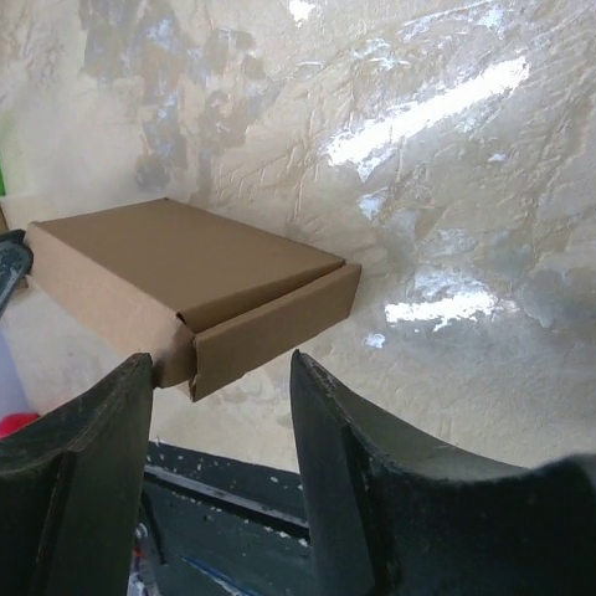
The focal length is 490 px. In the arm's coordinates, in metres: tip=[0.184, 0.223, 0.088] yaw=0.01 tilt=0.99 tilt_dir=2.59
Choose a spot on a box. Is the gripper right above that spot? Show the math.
Box: at (195, 288)
Going straight down, the gripper lands at: (223, 363)
Gap right in the image: about -0.024 m
Gap up in the image: about 0.015 m
Image right, in the arm's axes = (cos(yaw), sin(yaw)) = (cos(0.01), sin(0.01)) = (1.000, 0.010)
Image up, in the arm's axes = (-sin(yaw), cos(yaw)) = (-0.010, 1.000)
Move = gap right * image right + gap up * image up = -0.024 * (1.000, 0.010) + 0.015 * (-0.010, 1.000) = (-0.024, 0.015) m
New position = tip + move = (0.184, 0.223) + (-0.024, 0.015) = (0.160, 0.238) m
Length of the move = sqrt((-0.024)^2 + 0.015^2) = 0.028 m
Lined up (within 0.02 m)? 0.028 >= 0.02, so no
